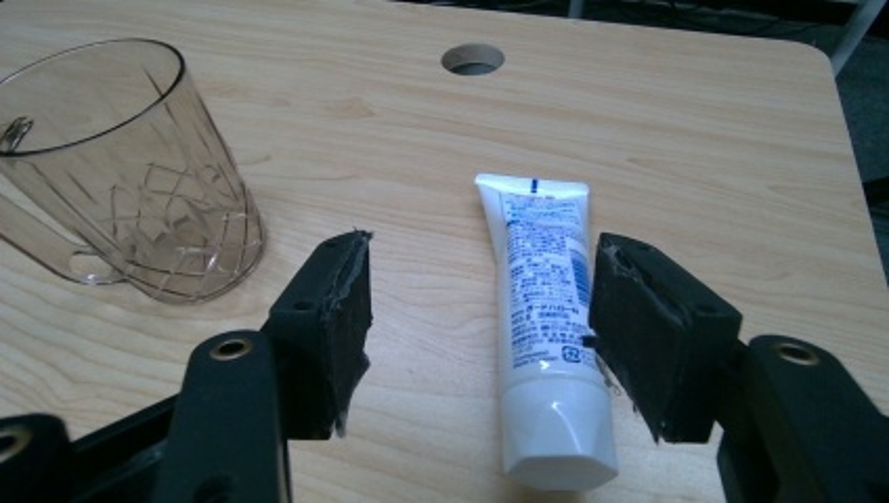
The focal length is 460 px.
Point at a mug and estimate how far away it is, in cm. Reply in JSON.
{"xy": [116, 156], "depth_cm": 15.9}
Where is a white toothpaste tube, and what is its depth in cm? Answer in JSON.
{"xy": [560, 457], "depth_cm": 13.9}
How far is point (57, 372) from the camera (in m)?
0.210
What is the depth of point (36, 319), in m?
0.229
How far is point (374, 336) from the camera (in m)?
0.211
